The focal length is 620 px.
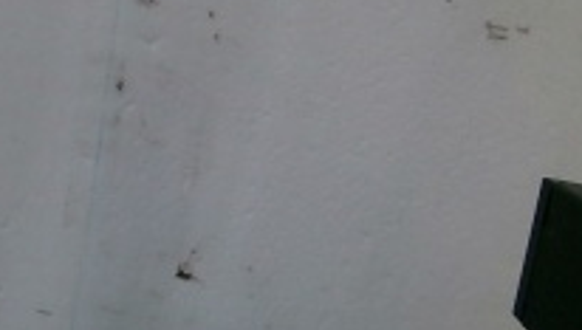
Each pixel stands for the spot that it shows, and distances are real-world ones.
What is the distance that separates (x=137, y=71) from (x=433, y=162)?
0.379ft

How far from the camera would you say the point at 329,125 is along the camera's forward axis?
0.235 metres

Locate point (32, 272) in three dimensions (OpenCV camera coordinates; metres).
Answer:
(-0.100, 0.042, 0.224)

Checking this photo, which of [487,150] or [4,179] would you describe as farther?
[487,150]

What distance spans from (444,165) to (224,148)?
0.272 feet

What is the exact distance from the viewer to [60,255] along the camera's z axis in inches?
8.86

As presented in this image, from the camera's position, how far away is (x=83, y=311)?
0.753ft

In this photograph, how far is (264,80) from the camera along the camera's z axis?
0.750ft

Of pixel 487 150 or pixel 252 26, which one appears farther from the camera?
pixel 487 150

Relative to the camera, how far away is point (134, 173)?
22.5 centimetres

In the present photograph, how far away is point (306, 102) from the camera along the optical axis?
0.763 ft

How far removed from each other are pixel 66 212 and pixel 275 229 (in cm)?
8.0

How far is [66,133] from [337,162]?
4.02 inches

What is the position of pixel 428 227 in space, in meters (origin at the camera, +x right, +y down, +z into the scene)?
(0.051, 0.024, 0.247)

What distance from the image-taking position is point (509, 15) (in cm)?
24.0

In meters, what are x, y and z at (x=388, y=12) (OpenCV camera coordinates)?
(0.033, -0.055, 0.233)

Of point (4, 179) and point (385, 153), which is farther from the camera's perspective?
point (385, 153)

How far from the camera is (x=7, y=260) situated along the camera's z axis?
22.2 cm

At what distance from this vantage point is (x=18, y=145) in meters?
0.216

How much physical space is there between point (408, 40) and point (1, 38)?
148mm

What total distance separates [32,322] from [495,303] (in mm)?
182
